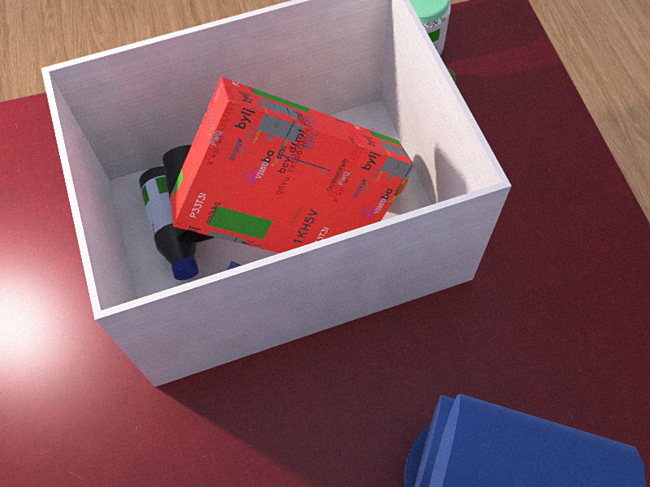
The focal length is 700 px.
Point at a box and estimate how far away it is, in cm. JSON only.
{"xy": [283, 173], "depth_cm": 73.5}
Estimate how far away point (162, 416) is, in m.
0.794
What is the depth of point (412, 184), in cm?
92.1
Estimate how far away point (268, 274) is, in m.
0.653
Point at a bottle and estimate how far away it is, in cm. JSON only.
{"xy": [163, 225], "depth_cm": 84.4}
